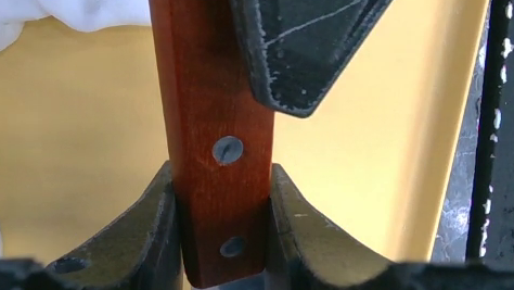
Q1. Forward gap along the gripper's pointing direction between gripper tips and the yellow board at (53, 120)?
A1. 3.3 cm

Q2. Say whether the yellow board at (53, 120) is left of the gripper. (yes/no)
A2. Yes

